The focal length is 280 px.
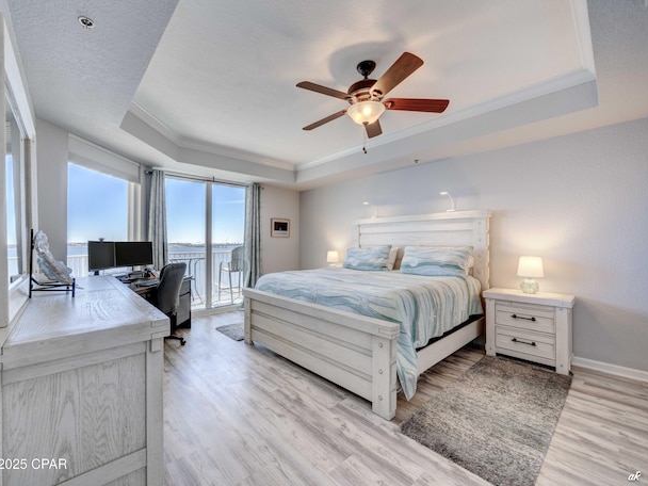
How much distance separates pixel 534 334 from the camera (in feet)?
8.92

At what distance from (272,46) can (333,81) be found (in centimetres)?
63

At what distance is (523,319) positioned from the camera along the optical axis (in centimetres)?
278

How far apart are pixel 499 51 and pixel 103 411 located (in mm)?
3095

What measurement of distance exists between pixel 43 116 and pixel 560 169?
4.93m

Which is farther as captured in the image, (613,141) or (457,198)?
(457,198)

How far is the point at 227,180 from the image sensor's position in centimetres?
495

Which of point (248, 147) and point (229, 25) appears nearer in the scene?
point (229, 25)

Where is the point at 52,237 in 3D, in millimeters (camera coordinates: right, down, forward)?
(-2563, -56, 2684)

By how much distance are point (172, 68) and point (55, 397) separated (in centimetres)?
238

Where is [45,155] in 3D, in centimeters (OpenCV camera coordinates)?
(-254, -80, 259)

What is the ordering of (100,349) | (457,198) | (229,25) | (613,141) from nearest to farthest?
(100,349), (229,25), (613,141), (457,198)

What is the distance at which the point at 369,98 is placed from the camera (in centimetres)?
214

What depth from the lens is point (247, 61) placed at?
7.22ft

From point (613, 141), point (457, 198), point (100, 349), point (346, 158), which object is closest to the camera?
point (100, 349)

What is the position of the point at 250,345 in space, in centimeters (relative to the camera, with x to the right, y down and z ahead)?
(-85, 120, 328)

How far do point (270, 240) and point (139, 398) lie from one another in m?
4.56

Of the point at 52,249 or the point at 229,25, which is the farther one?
the point at 52,249

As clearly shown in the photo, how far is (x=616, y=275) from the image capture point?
2.58 meters

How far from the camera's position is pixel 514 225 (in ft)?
10.4

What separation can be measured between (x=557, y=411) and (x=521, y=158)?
2.48 metres

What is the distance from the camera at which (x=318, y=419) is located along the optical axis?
1.95m

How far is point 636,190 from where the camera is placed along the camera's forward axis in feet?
8.13
